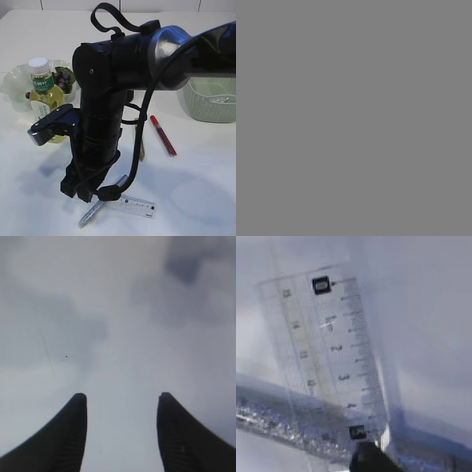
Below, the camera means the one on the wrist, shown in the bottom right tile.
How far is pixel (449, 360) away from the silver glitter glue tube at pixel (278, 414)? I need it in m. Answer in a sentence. A straight line from pixel (449, 360) to the silver glitter glue tube at pixel (278, 414) would be 0.062 meters long.
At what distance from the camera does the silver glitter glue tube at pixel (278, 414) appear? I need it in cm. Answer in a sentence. Measured from the camera, the silver glitter glue tube at pixel (278, 414) is 18.2 centimeters away.
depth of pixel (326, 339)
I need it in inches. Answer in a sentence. Along the camera's viewing axis, pixel (326, 339) is 6.7 inches out.
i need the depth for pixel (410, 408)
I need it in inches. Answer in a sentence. Pixel (410, 408) sits 7.4 inches from the camera.
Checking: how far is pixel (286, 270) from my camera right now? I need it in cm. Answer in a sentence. The range from the camera to pixel (286, 270) is 17.6 centimeters.
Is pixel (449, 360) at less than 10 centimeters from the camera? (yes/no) no
